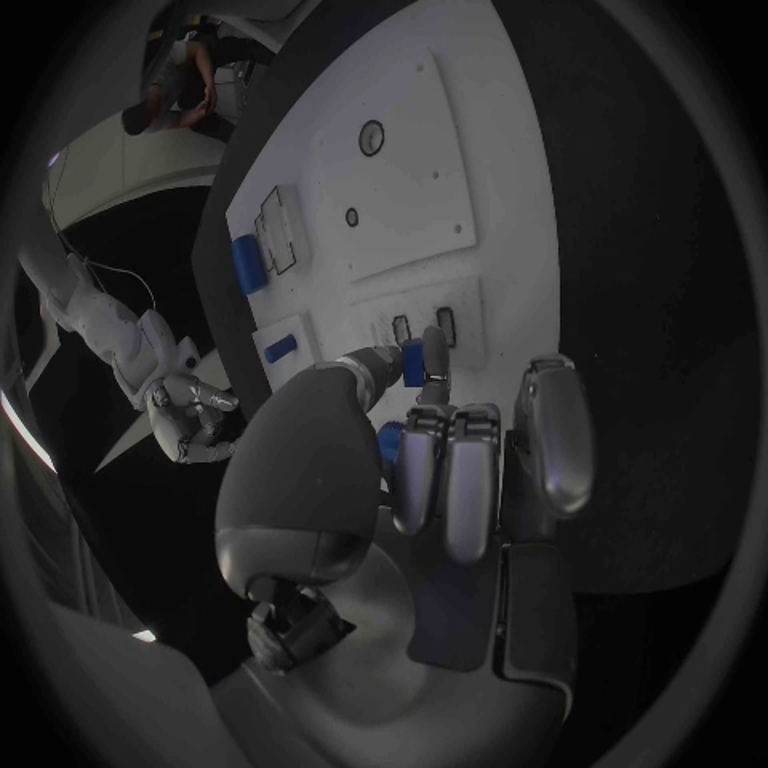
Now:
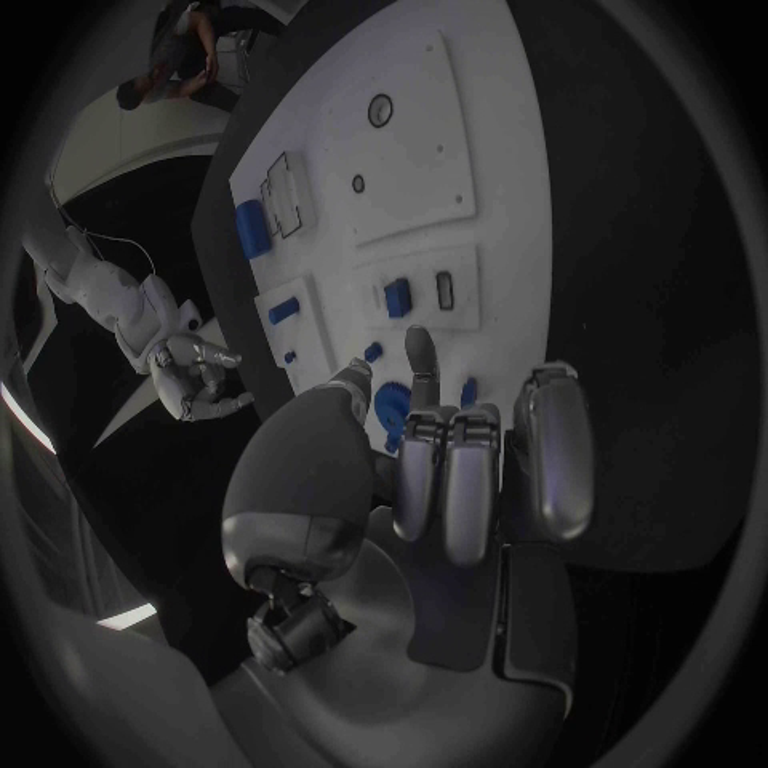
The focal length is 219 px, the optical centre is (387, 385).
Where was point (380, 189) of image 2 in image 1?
[374, 222]
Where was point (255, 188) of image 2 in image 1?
[250, 222]
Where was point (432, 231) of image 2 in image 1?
[431, 264]
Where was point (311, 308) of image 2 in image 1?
[308, 346]
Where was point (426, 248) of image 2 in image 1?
[425, 283]
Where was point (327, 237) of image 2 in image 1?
[322, 273]
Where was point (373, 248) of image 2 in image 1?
[370, 284]
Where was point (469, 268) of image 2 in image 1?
[472, 302]
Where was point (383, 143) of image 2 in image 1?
[375, 172]
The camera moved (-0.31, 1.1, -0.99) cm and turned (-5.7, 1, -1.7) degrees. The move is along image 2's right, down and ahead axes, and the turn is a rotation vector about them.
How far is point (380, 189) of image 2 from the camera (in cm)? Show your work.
Same point in image 1: (374, 222)
Lens distortion: too large to triangulate
Estimated depth ≈ 14.3 cm
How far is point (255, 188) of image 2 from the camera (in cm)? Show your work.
Same point in image 1: (250, 222)
Lens distortion: too large to triangulate
Estimated depth ≈ 21.8 cm
